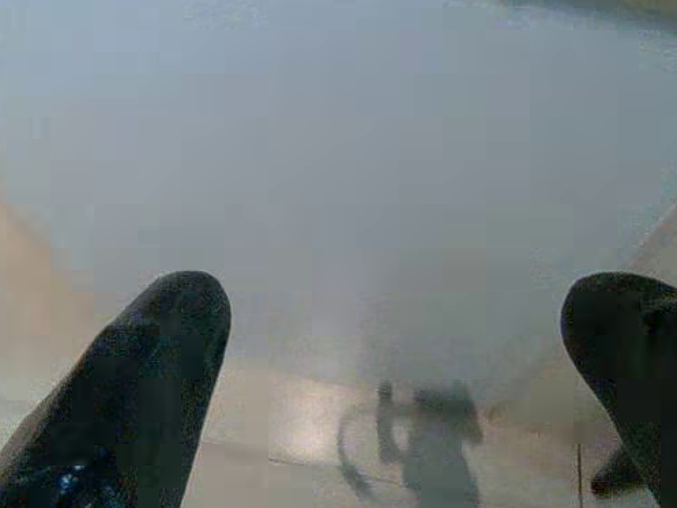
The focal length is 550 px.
depth of the point at (130, 388)
I need it in centimeters. Tell me briefly.
That's 6.6cm.
depth of the point at (206, 281)
I need it in centimeters. Tell me briefly.
That's 9.9cm.
depth of the point at (601, 285)
I need it in centimeters. Tell me briefly.
That's 9.3cm.
depth of the point at (319, 93)
I need it in centimeters. Tell me briefly.
That's 31.3cm.
depth of the point at (457, 410)
I need it in centimeters. Tell me briefly.
That's 72.9cm.
depth of the point at (288, 93)
I need it in centimeters. Tell me briefly.
That's 31.9cm.
What is the depth value of the point at (226, 319)? I need it in centimeters. Tell me briefly.
The depth is 10.4cm.
How far are the point at (226, 319) and the point at (206, 281) from each other? I need it in centimeters. Tell me briefly.
Best guess: 0.9cm.
